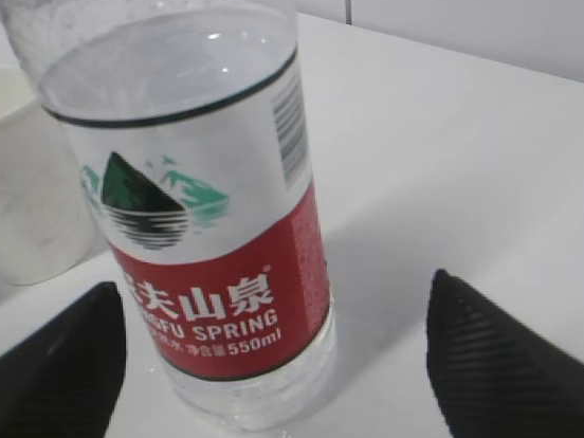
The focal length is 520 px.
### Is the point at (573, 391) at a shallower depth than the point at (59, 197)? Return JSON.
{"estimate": true}

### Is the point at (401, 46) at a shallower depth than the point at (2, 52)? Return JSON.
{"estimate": true}

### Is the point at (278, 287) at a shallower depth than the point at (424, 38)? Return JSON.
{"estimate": true}

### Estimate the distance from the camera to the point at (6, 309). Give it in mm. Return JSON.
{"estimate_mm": 238}

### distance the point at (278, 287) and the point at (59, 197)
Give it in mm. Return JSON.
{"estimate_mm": 148}

